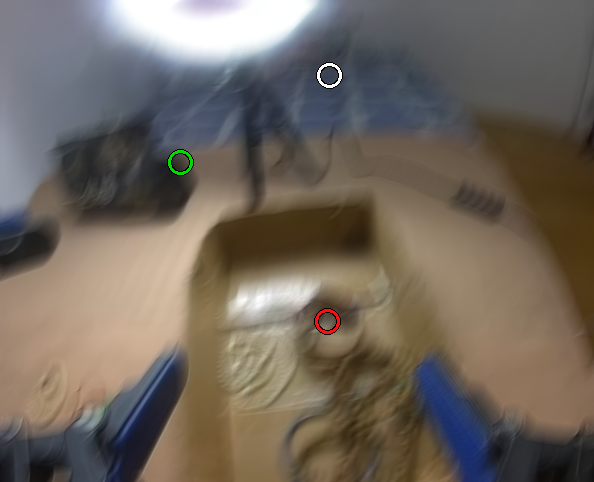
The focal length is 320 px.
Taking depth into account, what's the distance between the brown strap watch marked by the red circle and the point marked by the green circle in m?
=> 0.315
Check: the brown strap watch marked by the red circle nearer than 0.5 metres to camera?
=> yep
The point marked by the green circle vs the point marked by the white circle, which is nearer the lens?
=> point marked by the green circle
